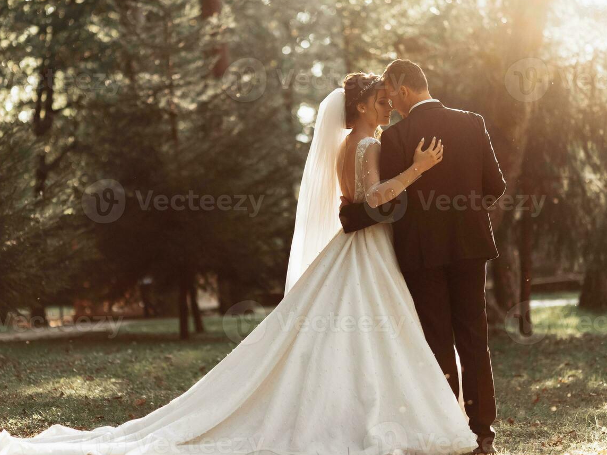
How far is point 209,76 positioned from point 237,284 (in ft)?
14.2

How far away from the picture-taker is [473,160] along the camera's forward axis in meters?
5.78

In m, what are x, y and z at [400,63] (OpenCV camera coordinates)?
(0.67, -1.14, 5.87)

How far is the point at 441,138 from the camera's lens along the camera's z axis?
18.7 ft

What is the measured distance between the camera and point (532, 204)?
1539 cm

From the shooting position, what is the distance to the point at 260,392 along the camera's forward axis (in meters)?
5.84

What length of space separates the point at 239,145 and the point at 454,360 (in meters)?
11.0

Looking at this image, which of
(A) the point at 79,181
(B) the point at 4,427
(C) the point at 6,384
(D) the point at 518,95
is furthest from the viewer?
(A) the point at 79,181

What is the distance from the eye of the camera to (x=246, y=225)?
16.1 meters

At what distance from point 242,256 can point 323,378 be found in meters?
10.7

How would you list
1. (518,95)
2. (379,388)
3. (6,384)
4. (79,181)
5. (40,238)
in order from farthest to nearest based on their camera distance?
(79,181)
(518,95)
(40,238)
(6,384)
(379,388)

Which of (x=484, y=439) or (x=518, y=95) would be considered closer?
(x=484, y=439)

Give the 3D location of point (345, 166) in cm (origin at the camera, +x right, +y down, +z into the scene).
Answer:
(30, -44, 612)

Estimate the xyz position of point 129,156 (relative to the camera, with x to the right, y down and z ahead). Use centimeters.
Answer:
(-326, -134, 1576)

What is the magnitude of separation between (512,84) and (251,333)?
8739mm

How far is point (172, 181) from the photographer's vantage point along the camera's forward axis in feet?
51.5

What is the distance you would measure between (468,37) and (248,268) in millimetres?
5985

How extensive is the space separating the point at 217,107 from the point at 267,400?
1156cm

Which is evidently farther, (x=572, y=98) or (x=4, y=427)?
(x=572, y=98)

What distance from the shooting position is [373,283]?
19.2ft

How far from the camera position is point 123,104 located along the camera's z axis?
16.0 m

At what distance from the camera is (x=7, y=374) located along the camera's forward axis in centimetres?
1015

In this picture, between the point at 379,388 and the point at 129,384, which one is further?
the point at 129,384
